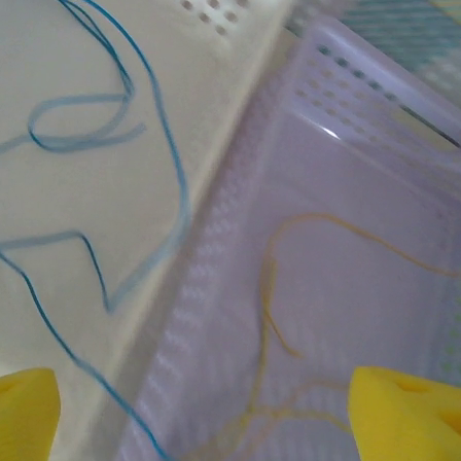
1. The white basket seen at column 19, row 54: offset from the fingertips, in the hand frame? Tell me briefly.
The fingertips need to go 4.6 inches left, 2.5 inches up and 8.4 inches forward.
